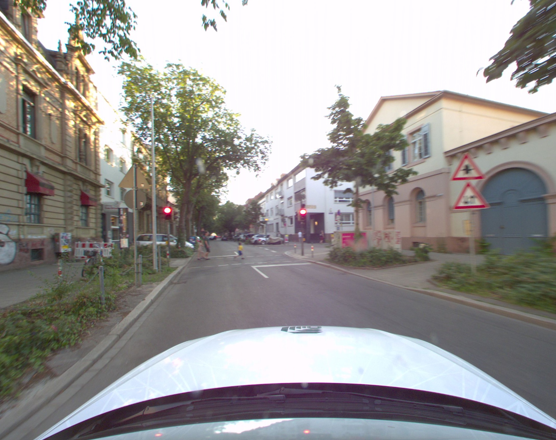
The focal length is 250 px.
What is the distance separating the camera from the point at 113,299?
5.30 metres

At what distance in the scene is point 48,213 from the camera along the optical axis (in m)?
13.8

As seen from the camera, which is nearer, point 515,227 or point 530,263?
point 530,263

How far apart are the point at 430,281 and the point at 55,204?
59.7ft

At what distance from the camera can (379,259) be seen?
10667mm

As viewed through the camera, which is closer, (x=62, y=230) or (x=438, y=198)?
(x=438, y=198)

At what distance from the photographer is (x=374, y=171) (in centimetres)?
943

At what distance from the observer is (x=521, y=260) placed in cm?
578

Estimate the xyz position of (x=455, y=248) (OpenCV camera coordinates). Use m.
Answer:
(9.69, 1.51, 12.64)

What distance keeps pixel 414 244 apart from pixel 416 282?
9.32 metres

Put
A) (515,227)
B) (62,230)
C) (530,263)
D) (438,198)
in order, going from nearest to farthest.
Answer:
(530,263) → (515,227) → (438,198) → (62,230)

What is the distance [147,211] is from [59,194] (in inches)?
787

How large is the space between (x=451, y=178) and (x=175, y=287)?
8664mm

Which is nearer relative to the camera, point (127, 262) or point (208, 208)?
point (127, 262)

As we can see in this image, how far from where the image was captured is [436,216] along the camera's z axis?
43.9ft

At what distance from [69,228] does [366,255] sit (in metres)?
16.5

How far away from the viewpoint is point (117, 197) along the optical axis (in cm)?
2367

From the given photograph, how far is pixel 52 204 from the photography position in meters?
14.2

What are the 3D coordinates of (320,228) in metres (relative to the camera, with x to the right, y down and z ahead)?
(6.18, 1.26, 34.28)

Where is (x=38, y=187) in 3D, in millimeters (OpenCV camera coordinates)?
(-10840, -1413, 12404)

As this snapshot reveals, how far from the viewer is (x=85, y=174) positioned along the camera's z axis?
17658 millimetres

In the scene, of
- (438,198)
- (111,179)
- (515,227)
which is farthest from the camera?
(111,179)

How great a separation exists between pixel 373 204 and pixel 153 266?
1520cm
